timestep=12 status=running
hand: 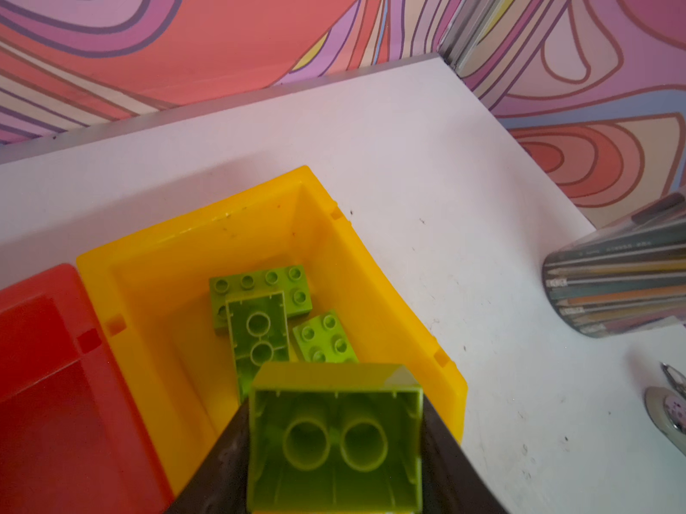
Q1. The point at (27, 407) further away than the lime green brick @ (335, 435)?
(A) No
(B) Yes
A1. B

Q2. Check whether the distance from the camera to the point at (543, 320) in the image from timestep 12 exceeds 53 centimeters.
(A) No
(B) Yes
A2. A

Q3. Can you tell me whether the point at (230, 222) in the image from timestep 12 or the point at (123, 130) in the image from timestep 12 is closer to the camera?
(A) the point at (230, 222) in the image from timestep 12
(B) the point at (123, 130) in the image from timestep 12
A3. A

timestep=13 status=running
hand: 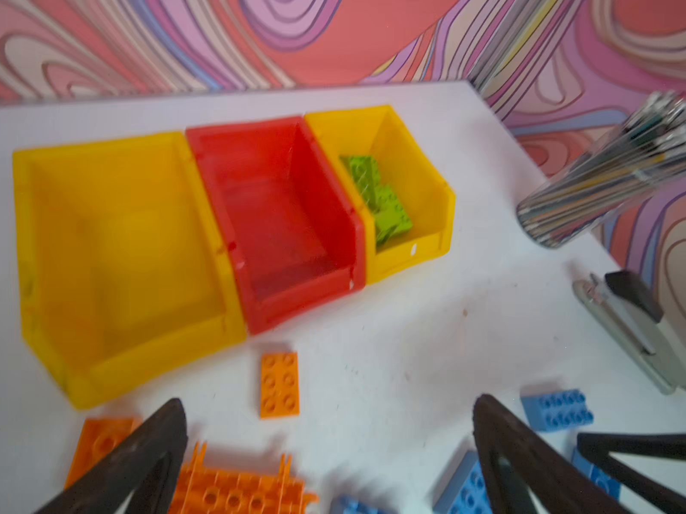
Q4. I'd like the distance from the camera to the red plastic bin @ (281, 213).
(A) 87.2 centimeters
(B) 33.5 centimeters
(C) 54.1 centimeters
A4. B

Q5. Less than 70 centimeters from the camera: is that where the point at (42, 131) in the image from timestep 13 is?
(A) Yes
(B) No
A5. A

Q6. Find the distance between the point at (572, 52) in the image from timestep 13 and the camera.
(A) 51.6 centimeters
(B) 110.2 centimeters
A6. A

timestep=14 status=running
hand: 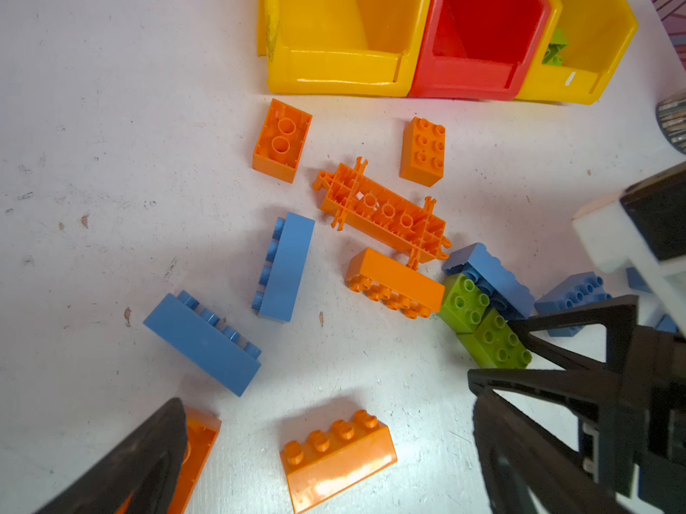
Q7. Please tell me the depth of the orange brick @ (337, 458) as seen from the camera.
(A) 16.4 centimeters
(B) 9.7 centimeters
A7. A

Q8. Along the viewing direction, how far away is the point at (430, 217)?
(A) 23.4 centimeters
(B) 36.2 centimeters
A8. A

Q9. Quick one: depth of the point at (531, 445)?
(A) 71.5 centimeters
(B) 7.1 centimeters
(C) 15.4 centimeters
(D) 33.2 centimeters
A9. B

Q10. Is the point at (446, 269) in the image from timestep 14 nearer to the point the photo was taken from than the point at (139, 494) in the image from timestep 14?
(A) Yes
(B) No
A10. B

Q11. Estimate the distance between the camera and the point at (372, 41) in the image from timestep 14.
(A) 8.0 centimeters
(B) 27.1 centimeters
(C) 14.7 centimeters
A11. B

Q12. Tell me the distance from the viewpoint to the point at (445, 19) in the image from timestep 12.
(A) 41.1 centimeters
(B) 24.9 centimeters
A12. A

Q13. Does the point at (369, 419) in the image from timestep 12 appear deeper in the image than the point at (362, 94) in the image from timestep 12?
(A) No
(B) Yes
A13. A

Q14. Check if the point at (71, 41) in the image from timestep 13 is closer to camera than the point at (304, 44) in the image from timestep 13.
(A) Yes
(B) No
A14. A

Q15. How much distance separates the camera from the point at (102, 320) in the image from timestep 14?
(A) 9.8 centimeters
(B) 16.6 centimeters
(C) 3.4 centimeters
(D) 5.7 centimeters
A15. B

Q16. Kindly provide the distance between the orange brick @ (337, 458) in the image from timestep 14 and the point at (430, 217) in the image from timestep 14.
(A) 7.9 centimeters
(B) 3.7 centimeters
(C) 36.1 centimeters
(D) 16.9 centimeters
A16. D

